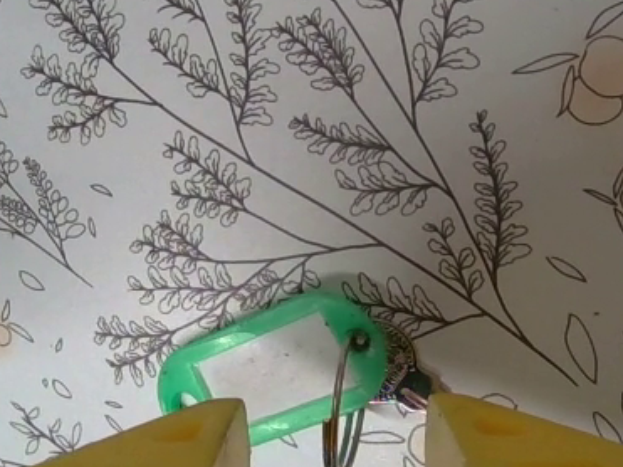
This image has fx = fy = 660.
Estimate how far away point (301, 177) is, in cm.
11.4
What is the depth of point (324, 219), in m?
0.11
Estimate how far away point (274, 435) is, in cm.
12.2
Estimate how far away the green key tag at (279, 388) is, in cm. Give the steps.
Real span ~ 2.3 cm
Edges: (251, 315), (295, 431)
Apparent span = sqrt((295 - 251)**2 + (431 - 315)**2) = 124 px
Distance from the camera = focal length * real span / apparent span = 660 * 2.3 / 124 = 12.2 cm
